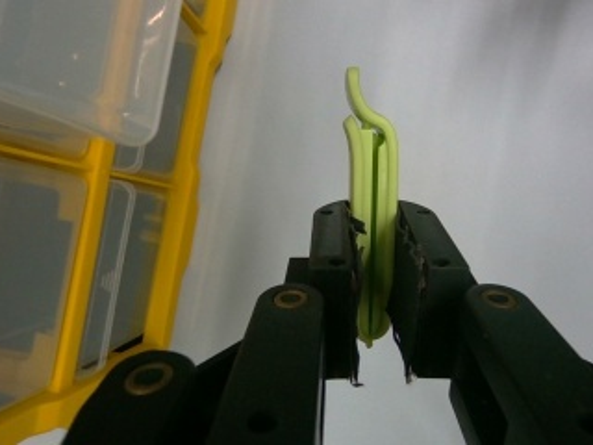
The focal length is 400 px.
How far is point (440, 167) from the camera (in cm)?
31.4
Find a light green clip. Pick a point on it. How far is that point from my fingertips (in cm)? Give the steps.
Where the fingertips would meet: pixel (370, 245), depth: about 11.2 cm
Light green clip: pixel (373, 143), depth: about 10.1 cm
Forward = object depth - fingertip depth = 10.1 - 11.2 = -1.1 cm
Right of the fingertips: about 0.0 cm
Down from the fingertips: about -2.6 cm
Distance = sqrt(forward^2 + right^2 + down^2) = sqrt((-1.1)^2 + 0.0^2 + (-2.6)^2) = 2.8 cm
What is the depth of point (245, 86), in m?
0.327
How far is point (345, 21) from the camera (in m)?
0.322
